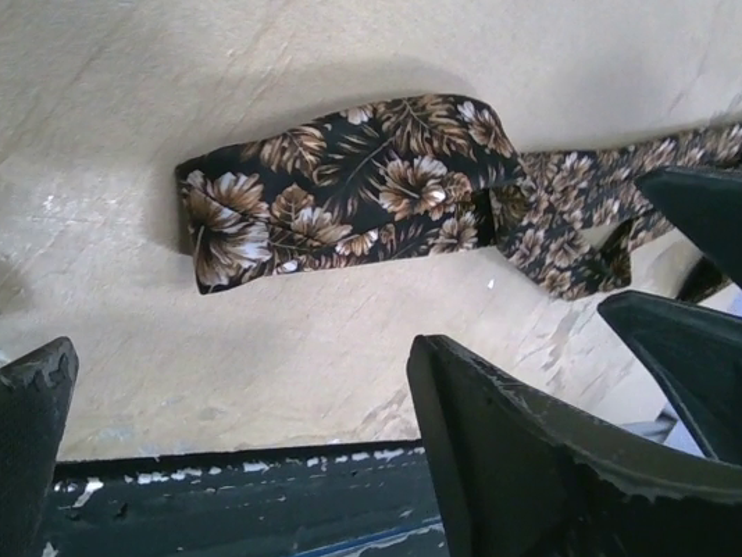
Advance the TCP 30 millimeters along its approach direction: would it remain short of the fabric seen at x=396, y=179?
Yep
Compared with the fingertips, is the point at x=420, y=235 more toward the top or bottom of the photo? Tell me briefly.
The point at x=420, y=235 is closer to the top edge than the fingertips.
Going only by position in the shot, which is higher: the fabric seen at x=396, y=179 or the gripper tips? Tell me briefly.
The fabric seen at x=396, y=179 is higher in the shot.
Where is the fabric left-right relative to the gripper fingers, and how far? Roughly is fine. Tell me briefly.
Close to 41 millimeters right.
